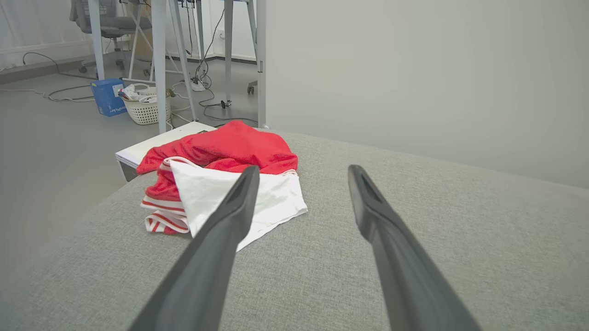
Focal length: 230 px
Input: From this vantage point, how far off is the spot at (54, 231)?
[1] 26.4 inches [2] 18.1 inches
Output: 1
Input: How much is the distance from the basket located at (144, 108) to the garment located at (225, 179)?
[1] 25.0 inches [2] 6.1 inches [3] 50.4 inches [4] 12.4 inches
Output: 3
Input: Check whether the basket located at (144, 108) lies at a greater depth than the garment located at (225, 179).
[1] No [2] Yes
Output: 2
